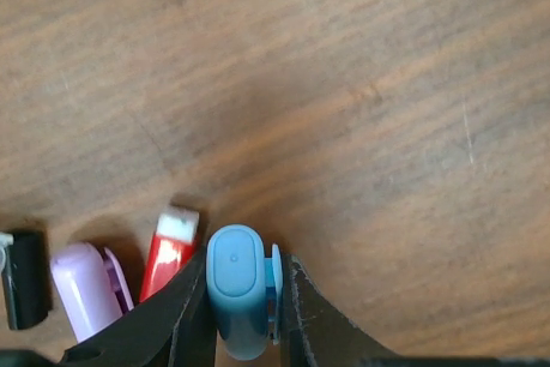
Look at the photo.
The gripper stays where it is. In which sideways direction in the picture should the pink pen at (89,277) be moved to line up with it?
right
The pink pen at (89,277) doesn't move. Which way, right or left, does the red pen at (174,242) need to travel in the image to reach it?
left
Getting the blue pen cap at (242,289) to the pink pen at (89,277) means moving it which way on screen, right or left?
left
